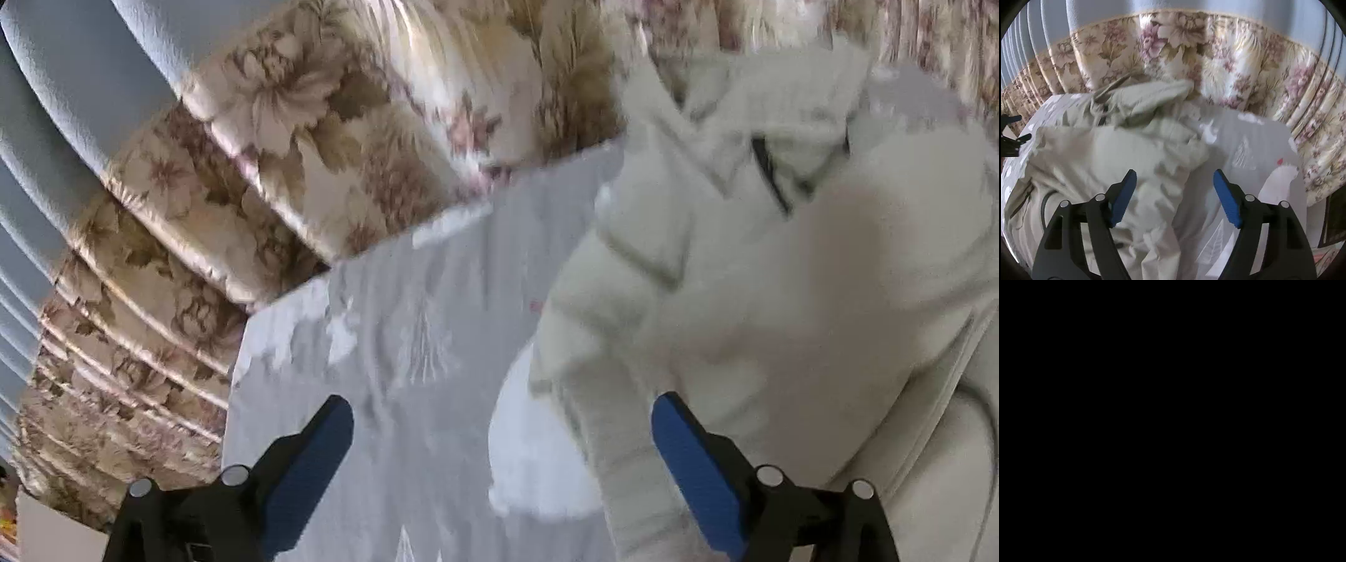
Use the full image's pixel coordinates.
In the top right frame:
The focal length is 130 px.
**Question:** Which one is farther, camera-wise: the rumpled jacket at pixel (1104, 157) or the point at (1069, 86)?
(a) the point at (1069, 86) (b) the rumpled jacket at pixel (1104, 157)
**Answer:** a

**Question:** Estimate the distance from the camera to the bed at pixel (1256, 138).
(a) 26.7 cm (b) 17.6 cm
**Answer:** a

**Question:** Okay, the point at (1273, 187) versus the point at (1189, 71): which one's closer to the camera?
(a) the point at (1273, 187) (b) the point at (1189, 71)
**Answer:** a

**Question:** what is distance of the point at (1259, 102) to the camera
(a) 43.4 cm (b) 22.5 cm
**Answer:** a

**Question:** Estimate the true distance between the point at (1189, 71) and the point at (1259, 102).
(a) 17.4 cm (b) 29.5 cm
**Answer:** b

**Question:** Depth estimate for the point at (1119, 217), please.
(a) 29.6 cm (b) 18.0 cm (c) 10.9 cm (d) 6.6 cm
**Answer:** d

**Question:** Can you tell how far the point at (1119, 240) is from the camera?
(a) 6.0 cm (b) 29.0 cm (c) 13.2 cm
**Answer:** c

